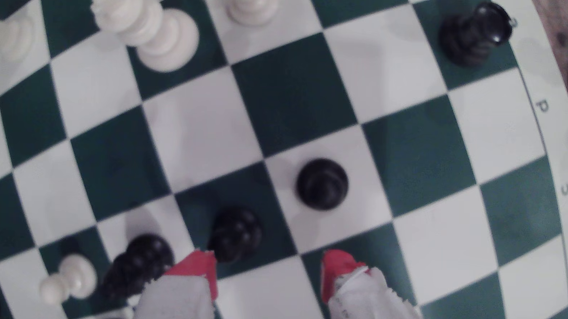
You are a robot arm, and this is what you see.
How far is the spot at [369, 263] from where the picture was taken? Measure in m. 0.161 metres
Next, the distance between the spot at [65, 272] and the spot at [369, 263]. Measure in m. 0.122 metres
What's the depth to the spot at [428, 97]? Measure in m. 0.158 metres
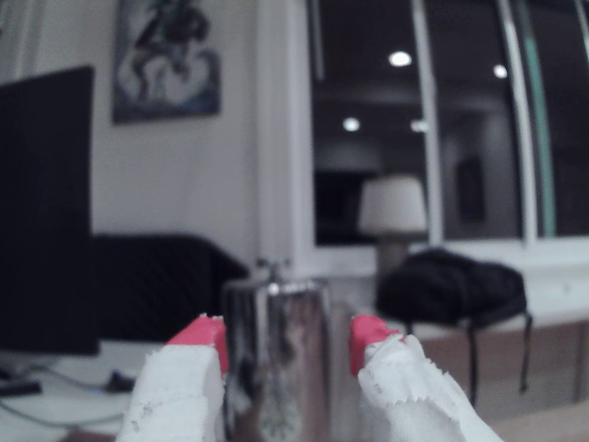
How far is the spot at [217, 188] from where the picture was taken? Measure in m. 1.020 metres
Next, the distance between the spot at [497, 150] and the spot at [339, 73]. Measure in m. 0.402 metres
What's the depth to the spot at [294, 222]? Measure in m. 1.009 metres
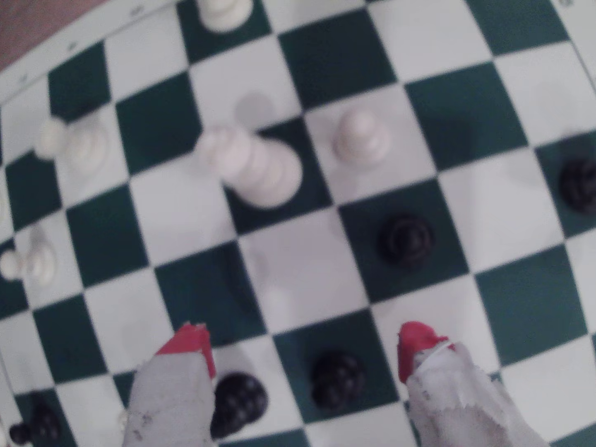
How far is the spot at [506, 93] from where the picture was taken? Measure in m. 0.168 metres
Next, the distance between the spot at [79, 396] and the spot at [543, 402]. Measure in m. 0.190 metres
What's the depth to the spot at [46, 365]? Measure in m. 0.196 metres
